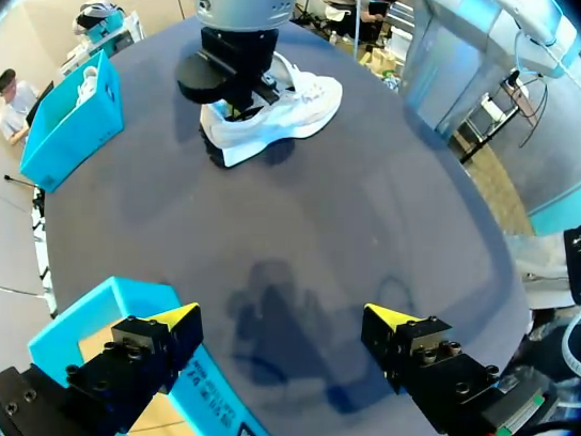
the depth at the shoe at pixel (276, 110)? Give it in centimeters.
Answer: ~32.1 cm.
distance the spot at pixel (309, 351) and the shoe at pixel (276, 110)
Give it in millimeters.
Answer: ~365 mm.
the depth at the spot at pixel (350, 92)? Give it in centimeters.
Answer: ~46.3 cm.
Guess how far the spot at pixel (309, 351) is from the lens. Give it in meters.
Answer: ~0.290 m.
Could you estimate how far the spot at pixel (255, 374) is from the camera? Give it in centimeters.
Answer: ~27.4 cm.
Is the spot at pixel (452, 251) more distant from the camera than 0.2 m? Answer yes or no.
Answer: Yes.
